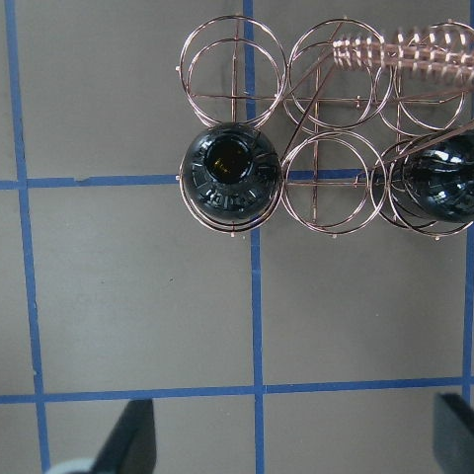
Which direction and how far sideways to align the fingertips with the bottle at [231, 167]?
Should be 2.5 centimetres to the left.
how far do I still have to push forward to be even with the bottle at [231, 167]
That'd be 8.4 centimetres.
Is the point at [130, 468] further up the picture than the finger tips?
No.
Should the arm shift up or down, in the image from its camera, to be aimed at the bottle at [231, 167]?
Go up to aim at the bottle at [231, 167].
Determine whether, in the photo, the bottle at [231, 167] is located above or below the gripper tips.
The bottle at [231, 167] appears above the gripper tips in the photo.
